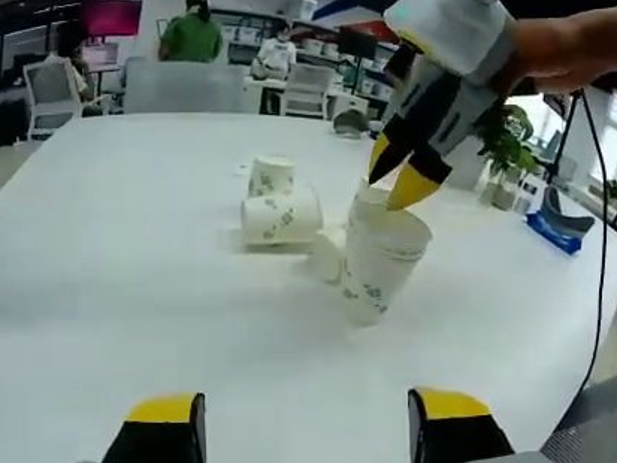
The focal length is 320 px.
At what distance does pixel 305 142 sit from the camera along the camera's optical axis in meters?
0.869

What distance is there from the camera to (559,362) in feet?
0.897

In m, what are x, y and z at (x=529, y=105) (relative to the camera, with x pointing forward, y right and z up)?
(4.277, 3.911, 2.298)

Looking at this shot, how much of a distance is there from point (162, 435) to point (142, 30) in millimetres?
5108

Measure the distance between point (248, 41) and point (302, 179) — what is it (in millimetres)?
4602

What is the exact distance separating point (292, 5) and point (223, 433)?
218.59 inches

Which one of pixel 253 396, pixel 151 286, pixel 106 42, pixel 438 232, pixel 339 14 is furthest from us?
pixel 339 14

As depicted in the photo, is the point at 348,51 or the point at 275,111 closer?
the point at 275,111

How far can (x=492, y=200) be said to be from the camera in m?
0.765

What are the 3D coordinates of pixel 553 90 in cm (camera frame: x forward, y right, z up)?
(18.7, 20.6, 12.3)

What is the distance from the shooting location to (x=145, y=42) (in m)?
3.579

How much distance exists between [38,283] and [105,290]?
0.085 metres

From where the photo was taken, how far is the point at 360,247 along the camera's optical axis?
261 mm

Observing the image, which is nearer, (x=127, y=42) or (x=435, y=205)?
(x=435, y=205)

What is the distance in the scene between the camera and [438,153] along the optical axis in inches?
9.01

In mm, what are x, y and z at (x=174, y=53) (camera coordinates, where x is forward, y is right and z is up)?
(1857, -951, 1291)

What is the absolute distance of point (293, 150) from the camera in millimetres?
777

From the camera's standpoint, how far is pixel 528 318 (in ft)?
1.122

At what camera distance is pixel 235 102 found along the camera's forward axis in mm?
1090

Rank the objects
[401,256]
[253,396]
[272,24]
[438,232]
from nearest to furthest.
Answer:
[253,396] < [401,256] < [438,232] < [272,24]

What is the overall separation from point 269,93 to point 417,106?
2.898 metres

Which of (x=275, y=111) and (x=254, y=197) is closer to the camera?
(x=254, y=197)

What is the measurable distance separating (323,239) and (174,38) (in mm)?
2238
